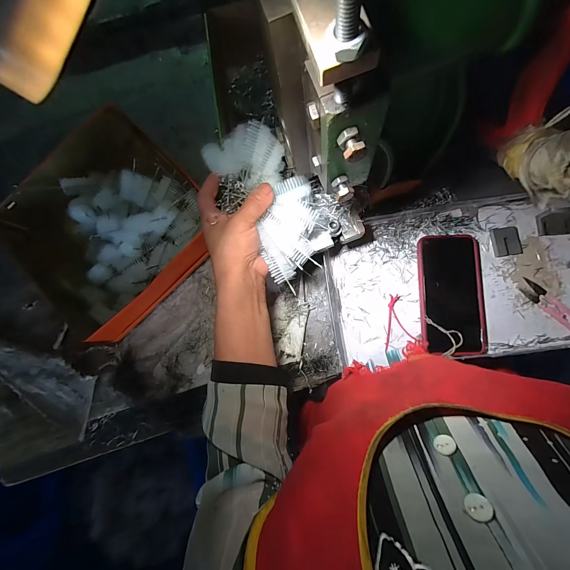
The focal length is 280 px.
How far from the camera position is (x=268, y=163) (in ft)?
1.027

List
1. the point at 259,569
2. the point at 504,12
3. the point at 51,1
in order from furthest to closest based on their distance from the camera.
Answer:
the point at 504,12 > the point at 259,569 > the point at 51,1

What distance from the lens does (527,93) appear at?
23.3cm

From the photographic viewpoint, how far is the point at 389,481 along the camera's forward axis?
0.168 meters

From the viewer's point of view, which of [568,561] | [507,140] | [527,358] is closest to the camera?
[568,561]

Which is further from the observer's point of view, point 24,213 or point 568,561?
point 24,213

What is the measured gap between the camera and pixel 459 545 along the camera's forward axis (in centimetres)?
13.5

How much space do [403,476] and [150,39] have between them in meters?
0.717

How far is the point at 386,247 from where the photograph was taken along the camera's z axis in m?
0.399

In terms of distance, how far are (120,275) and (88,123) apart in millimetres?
243

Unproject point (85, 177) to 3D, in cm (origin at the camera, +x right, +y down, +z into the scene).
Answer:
(-31.0, -16.9, 45.2)

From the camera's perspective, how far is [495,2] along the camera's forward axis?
0.585ft

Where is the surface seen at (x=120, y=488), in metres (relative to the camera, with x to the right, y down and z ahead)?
(-0.394, 0.492, 0.685)

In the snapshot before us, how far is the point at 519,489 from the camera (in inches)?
5.73

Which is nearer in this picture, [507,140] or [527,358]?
[507,140]

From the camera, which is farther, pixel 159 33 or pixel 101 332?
pixel 159 33

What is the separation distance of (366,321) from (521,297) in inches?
8.18

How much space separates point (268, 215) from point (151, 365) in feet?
0.970

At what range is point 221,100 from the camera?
1.344 ft

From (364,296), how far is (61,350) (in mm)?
468

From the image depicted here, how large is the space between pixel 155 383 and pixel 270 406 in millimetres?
238

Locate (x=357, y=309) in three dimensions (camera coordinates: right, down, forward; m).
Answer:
(0.104, 0.035, 0.394)

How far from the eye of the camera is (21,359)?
454mm
